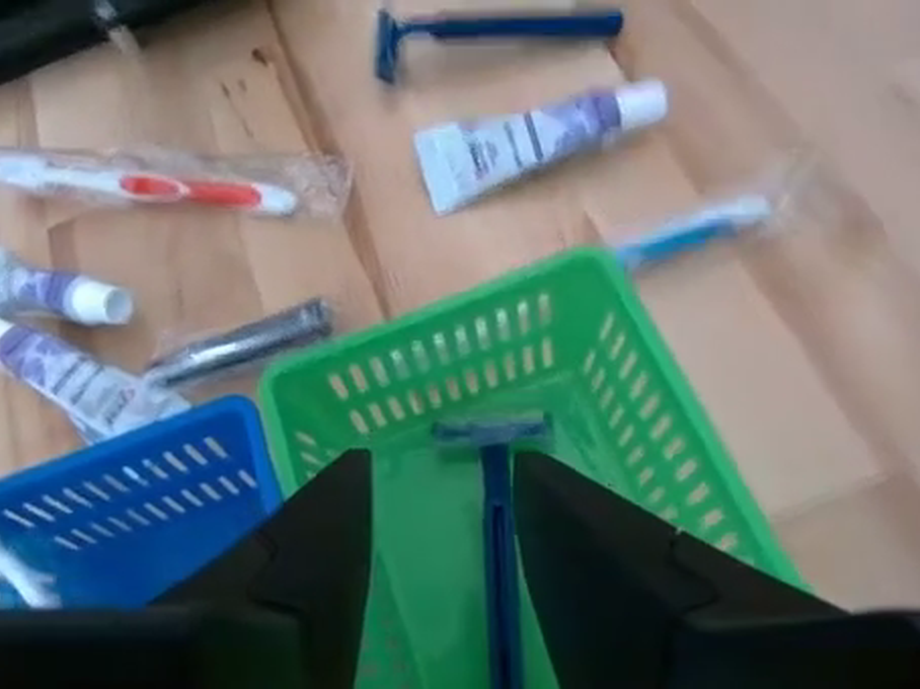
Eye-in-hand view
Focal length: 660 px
**Question:** Someone directly in front of the camera, looking back at it, wants to face the slotted green plastic basket @ (639, 406). Should they turn right or left? Answer in JSON.
**Answer:** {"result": "left"}

**Question:** A hand reaching in from which edge of the photo is less likely to knock the slotted green plastic basket @ (639, 406), left or right? Answer in JSON.
**Answer:** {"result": "left"}

